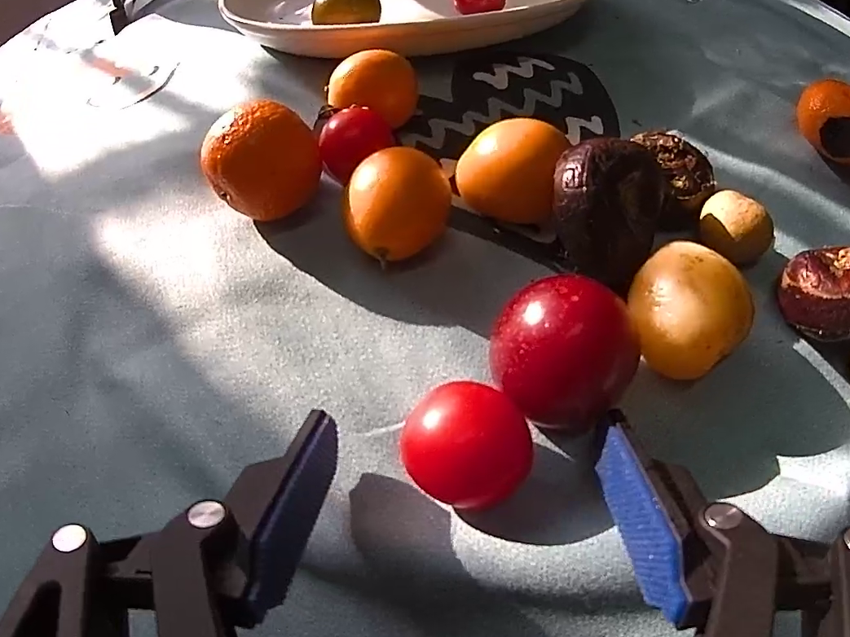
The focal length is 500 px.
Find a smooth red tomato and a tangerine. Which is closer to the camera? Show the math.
Smooth red tomato: at (467, 444), depth ~ 10.7 cm
Tangerine: at (835, 106), depth ~ 17.5 cm
Depths: 10.7 < 17.5
Closer: smooth red tomato
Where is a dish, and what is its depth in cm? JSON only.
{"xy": [546, 8], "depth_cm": 22.5}
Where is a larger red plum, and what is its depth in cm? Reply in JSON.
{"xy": [562, 348], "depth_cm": 11.3}
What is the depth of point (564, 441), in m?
0.13
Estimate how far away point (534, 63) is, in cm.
24.6
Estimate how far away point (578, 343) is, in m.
0.11
